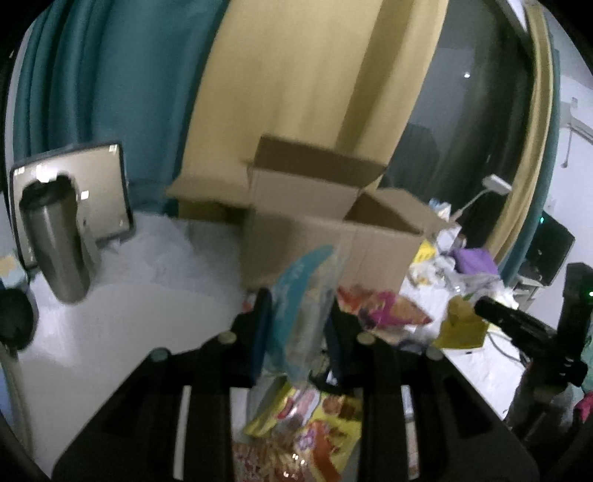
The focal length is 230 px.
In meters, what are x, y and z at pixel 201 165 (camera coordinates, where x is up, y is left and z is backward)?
(0.137, 0.171, -0.379)

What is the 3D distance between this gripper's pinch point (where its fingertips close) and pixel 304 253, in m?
0.146

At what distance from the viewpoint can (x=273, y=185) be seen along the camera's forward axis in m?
0.472

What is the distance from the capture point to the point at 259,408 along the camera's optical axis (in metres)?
0.185

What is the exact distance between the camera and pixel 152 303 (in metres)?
0.250

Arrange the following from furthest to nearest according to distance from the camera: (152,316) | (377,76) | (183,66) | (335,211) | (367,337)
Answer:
(335,211), (377,76), (183,66), (152,316), (367,337)

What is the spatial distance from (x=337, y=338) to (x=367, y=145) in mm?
462

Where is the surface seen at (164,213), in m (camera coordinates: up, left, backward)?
(0.063, 0.311, -0.478)

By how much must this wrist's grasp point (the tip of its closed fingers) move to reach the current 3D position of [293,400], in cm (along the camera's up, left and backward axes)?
(-12.4, 0.1, -5.3)

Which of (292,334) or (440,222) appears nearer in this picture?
(292,334)

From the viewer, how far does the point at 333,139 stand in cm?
49.5

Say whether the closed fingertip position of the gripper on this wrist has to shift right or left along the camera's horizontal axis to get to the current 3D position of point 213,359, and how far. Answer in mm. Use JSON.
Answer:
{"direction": "left", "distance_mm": 26}

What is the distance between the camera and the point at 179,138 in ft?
1.285

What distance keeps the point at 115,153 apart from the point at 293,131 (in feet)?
1.148

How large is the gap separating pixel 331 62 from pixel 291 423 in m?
0.587

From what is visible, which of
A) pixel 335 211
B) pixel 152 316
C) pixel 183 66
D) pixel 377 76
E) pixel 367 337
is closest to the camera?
pixel 367 337

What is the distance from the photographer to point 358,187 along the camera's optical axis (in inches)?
20.44

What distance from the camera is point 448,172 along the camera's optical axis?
890 millimetres

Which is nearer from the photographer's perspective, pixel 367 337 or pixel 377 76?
pixel 367 337

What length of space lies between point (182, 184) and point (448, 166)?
1.094m

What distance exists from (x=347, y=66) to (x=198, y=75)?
0.315 meters

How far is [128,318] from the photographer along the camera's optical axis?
21.7 centimetres

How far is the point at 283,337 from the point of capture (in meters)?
0.095

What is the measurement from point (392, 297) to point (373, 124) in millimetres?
345

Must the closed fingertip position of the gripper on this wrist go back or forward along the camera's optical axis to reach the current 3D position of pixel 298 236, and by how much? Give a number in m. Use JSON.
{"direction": "forward", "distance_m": 0.136}

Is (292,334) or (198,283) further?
(198,283)

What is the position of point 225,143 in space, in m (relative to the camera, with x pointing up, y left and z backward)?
(0.183, 0.132, -0.391)
